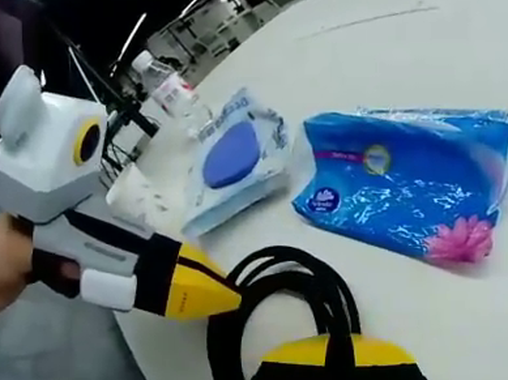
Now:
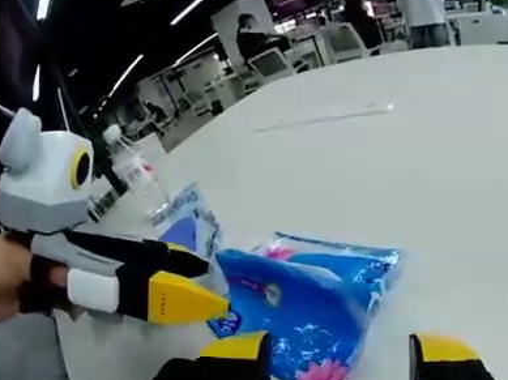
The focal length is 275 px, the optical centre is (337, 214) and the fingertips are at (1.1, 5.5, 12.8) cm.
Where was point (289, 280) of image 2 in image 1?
[398, 137]
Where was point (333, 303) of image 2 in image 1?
[454, 155]
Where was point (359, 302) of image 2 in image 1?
[491, 146]
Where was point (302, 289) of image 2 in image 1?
[415, 145]
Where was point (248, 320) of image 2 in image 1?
[347, 195]
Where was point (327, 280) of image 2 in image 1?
[443, 131]
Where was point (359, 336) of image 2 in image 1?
[492, 185]
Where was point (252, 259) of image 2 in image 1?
[353, 120]
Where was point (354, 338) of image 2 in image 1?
[485, 190]
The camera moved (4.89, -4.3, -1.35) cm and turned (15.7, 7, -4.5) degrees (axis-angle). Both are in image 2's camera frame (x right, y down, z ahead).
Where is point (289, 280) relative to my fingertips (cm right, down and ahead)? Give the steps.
Same point in image 1: (398, 137)
Lens distortion: small
With the camera's turn undone = (398, 137) rotated by (-15.7, -7, 4.5) degrees = (364, 218)
Shift in x = 364 - 289 = 75 px
Pixels from centre = 364 - 337 = 27 px
Depth = (focal length * move right - pixels from centre * move ahead) / shift = (275 * 4.89 - 27 * (-1.35)) / 75 = (1344.75 - (-36.45)) / 75 = 1381.2 / 75 = 18.4 cm
Right of the camera = (x - centre x) * depth / focal length = (289 - 337) * 18.4 / 275 = -3.2 cm
Down from the camera = (y - centre y) * depth / focal length = (280 - 214) * 18.4 / 275 = 4.4 cm
Offset = (right, down, depth) - fingertips = (-3.2, 4.4, 18.4) - (1.1, 5.5, 12.8) = (-4.3, -1.1, 5.6) cm
Would closing now pinch that exact spot? no
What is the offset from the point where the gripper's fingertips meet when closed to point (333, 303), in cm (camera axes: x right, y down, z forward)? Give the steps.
Same point in image 1: (454, 155)
Lens distortion: too large to triangulate
Depth by eye ≈ 15.6 cm
Right of the camera ≈ -0.2 cm
Down from the camera ≈ 5.3 cm
Offset = (right, down, depth) - fingertips = (-0.2, 5.3, 15.6) - (1.1, 5.5, 12.8) = (-1.3, -0.2, 2.8) cm
Would closing now pinch that exact spot? no
